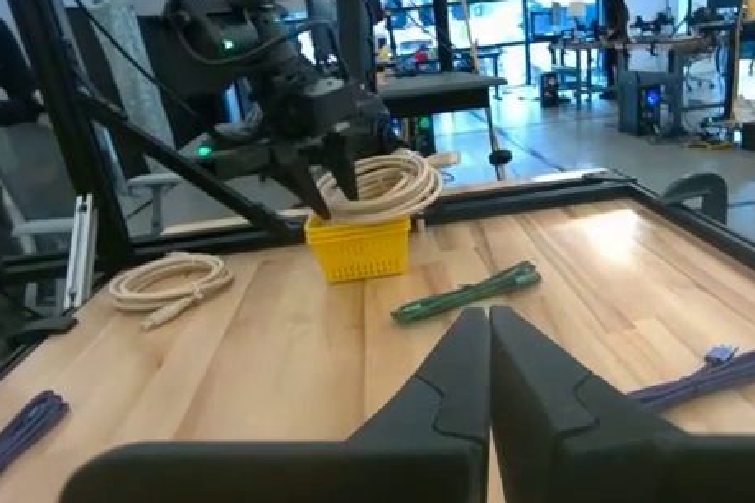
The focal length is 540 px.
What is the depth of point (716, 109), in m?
4.72
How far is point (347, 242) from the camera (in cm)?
58.1
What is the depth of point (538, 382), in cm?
7.3
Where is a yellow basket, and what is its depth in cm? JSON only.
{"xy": [361, 250], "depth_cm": 58.8}
